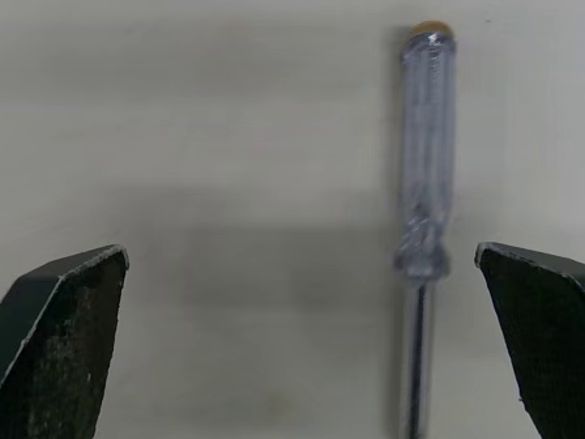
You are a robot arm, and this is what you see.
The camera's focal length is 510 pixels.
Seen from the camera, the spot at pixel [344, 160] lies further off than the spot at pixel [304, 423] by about 2.2cm.
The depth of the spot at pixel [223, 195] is 13.5cm.
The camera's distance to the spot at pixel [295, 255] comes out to 13.0cm.
